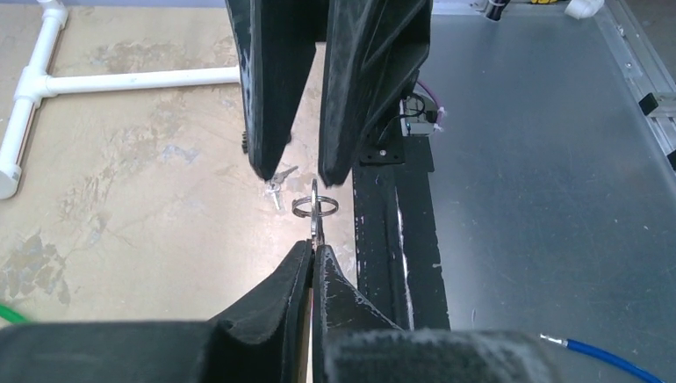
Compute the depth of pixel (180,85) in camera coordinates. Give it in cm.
About 62.8 cm.
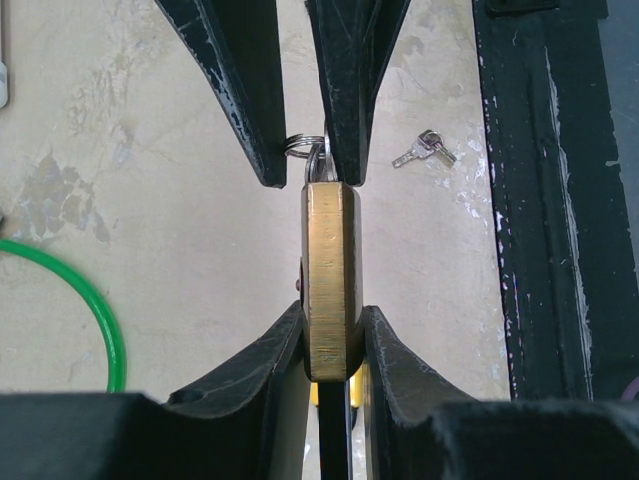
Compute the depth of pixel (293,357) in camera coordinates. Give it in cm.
About 10.0 cm.
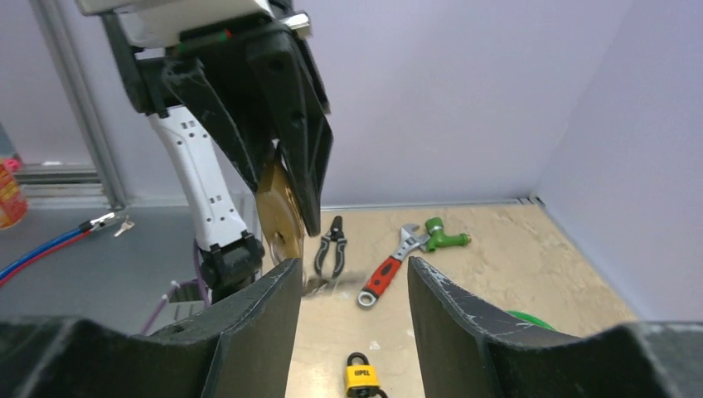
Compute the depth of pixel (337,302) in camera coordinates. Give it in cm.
About 64.5 cm.
